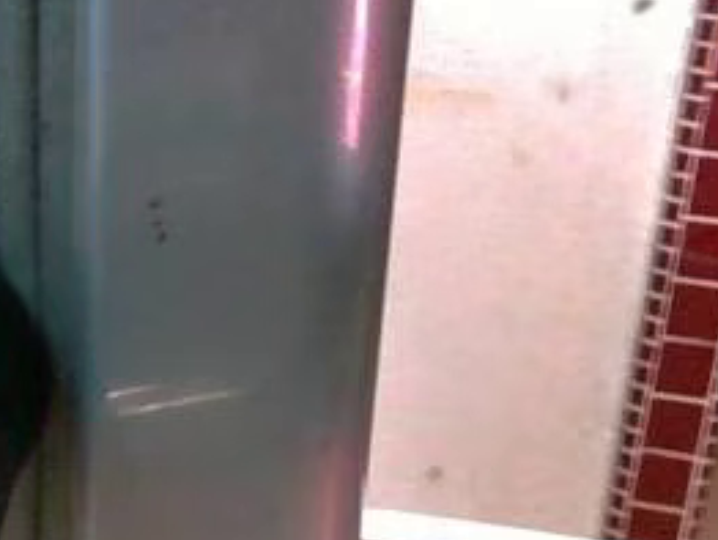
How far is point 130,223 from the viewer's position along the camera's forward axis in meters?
0.087

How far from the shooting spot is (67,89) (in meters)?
0.083

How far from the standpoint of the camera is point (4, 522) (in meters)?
0.088

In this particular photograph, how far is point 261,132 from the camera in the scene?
3.43 inches

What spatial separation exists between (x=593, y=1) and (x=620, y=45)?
37 millimetres

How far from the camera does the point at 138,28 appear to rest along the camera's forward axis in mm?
82

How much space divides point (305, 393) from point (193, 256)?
16mm

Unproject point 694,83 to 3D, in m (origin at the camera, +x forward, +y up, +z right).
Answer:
(0.788, 0.131, 0.236)

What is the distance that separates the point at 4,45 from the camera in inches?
3.32

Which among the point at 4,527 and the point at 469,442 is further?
the point at 469,442

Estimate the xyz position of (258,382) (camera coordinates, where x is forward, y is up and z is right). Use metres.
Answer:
(0.094, -0.010, -0.009)

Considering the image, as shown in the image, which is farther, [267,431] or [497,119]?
[497,119]

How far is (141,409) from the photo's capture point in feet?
0.301

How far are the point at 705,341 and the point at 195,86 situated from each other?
30.76 inches

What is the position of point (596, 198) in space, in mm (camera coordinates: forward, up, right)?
(843, 54, 178)

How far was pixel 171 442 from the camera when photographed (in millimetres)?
94

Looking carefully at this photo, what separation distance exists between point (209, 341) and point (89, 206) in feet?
0.050

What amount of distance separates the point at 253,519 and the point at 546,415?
2.678ft

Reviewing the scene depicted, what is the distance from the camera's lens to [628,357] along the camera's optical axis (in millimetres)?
863

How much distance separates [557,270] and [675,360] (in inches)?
4.36
